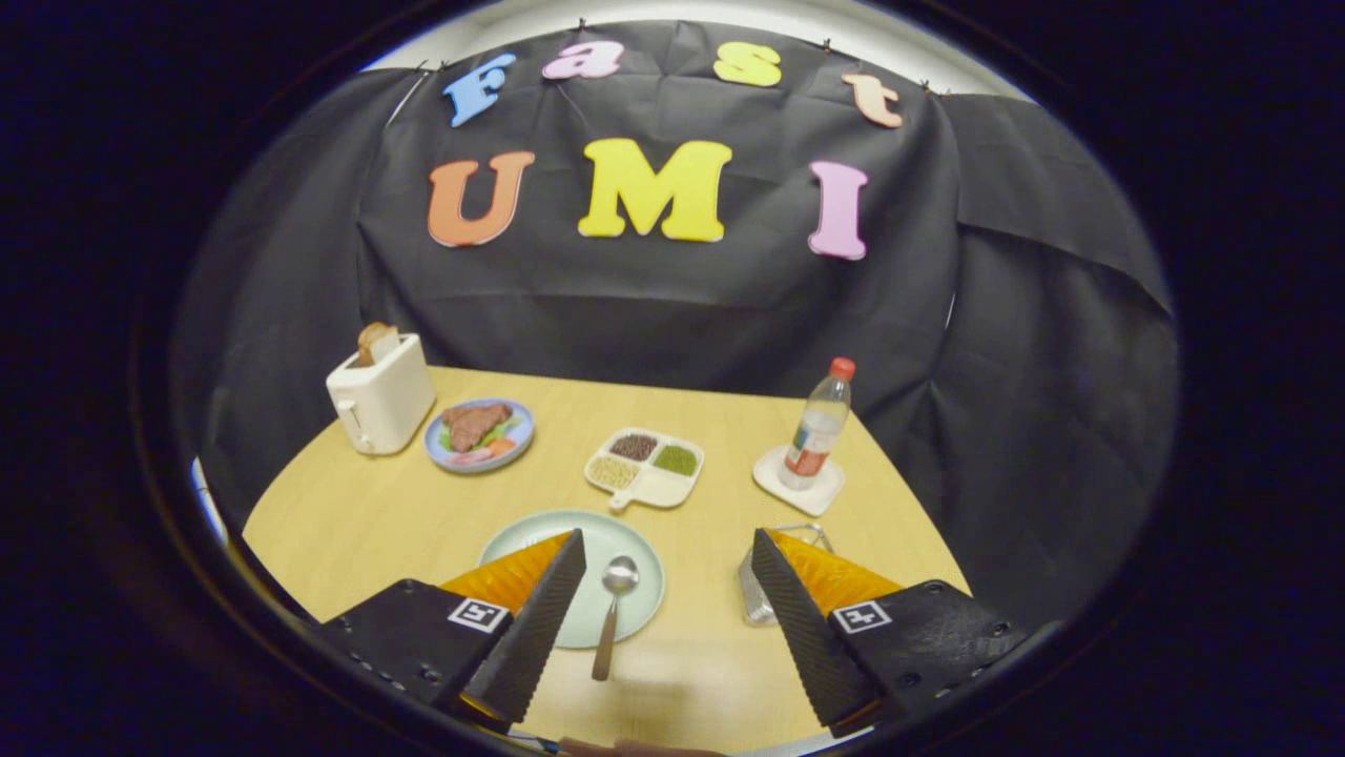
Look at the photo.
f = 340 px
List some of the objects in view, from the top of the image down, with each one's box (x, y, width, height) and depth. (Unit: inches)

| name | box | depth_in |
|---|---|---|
| yellow letter | [578, 138, 154, 104] | 25.2 |
| plastic water bottle | [780, 357, 75, 133] | 16.1 |
| blue plate | [423, 397, 112, 77] | 21.1 |
| steak | [442, 403, 70, 49] | 18.8 |
| white divided dish | [584, 427, 120, 85] | 18.0 |
| white divided dish | [752, 445, 93, 72] | 17.4 |
| light green plate | [479, 510, 186, 139] | 14.2 |
| silver spoon | [592, 555, 47, 125] | 12.3 |

